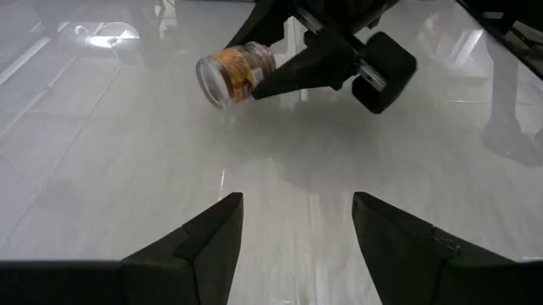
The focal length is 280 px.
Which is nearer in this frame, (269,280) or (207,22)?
(269,280)

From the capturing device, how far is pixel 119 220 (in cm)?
18.3

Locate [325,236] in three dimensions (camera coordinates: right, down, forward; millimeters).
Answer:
(34, 54, 184)

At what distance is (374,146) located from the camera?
0.24m

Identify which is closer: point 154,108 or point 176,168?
point 176,168

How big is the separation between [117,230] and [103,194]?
1.30 inches

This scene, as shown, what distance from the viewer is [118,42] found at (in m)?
0.32

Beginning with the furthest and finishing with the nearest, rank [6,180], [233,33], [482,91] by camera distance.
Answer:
[233,33]
[482,91]
[6,180]

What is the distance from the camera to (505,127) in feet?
0.86

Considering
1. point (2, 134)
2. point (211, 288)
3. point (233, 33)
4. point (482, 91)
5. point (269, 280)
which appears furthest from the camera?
point (233, 33)

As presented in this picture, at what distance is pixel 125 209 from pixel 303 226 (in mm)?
123

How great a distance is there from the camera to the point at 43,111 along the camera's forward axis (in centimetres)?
24.5

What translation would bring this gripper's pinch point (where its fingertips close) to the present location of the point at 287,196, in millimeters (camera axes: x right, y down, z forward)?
(0, 11, 92)

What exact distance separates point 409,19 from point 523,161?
0.27 m

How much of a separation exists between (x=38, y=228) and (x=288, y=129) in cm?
19.3

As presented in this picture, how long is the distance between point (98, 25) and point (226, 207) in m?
0.38

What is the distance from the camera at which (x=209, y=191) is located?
20.1 centimetres

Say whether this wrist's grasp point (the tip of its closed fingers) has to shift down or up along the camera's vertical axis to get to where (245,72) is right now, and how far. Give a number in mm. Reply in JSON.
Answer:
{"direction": "up", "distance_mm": 80}

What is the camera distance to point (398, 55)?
0.19 meters

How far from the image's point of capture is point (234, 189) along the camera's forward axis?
0.668 ft

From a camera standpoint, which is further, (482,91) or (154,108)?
(482,91)

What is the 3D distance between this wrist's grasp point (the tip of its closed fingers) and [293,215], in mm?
86

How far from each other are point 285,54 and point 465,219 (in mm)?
244

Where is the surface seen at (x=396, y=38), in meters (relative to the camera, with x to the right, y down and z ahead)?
(0.164, -0.157, 0.365)

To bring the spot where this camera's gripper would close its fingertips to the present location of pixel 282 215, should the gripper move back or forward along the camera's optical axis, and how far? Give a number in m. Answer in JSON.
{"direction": "forward", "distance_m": 0.083}

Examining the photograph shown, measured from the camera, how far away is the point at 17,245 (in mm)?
170

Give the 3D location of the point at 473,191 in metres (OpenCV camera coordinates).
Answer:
(0.156, 0.028, 0.213)
